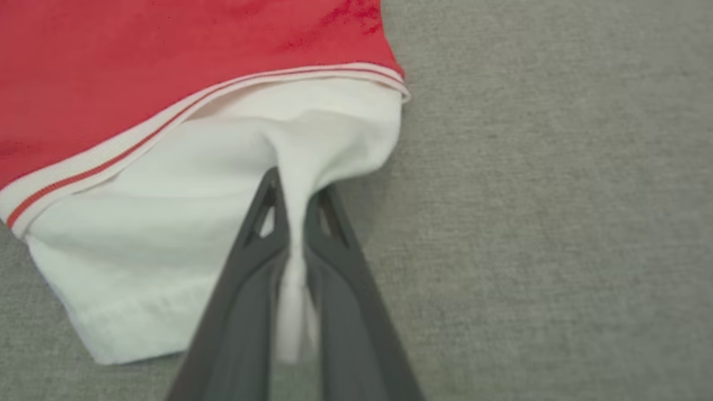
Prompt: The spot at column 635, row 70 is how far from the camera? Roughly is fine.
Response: 18 centimeters

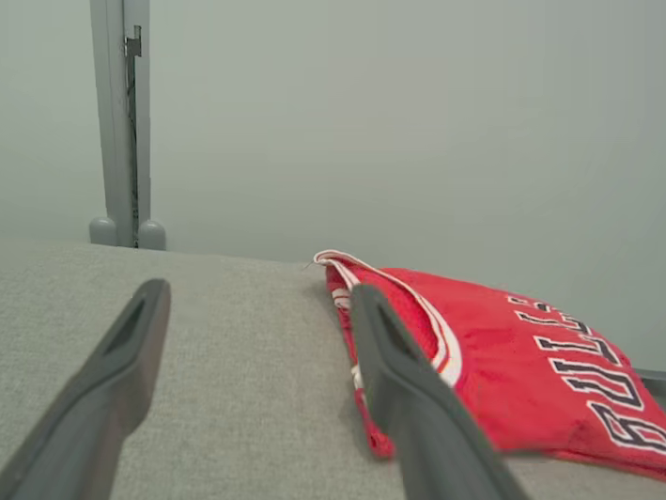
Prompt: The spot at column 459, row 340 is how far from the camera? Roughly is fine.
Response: 30 centimeters

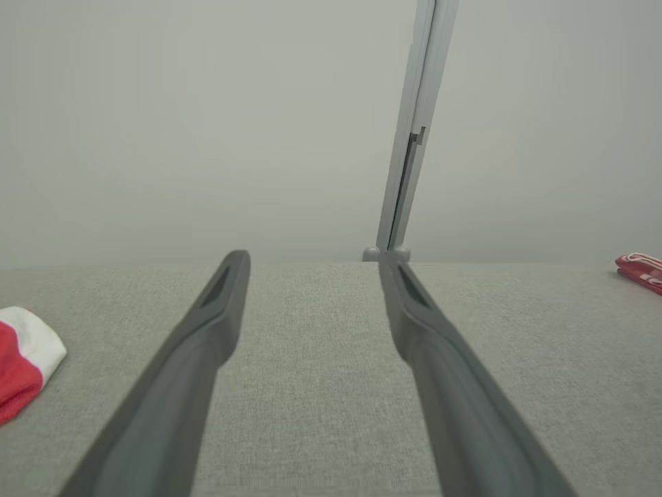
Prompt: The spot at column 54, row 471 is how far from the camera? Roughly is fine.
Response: 18 centimeters

